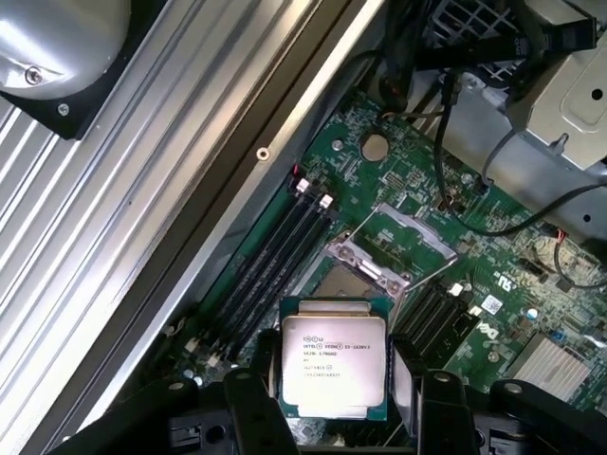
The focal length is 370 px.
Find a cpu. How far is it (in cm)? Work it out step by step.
Location: (334, 355)
Edges: (332, 418), (335, 298)
Apparent size = √((335 - 332)² + (418 - 298)²) = 120 px
True size ≈ 4.4 cm
Depth = focal length × true size / apparent size = 370 × 4.4 / 120 = 13.6 cm
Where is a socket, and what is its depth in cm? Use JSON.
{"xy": [353, 282], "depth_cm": 28.7}
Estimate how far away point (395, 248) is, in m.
0.29
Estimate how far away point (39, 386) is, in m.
0.33
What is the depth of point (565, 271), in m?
0.28
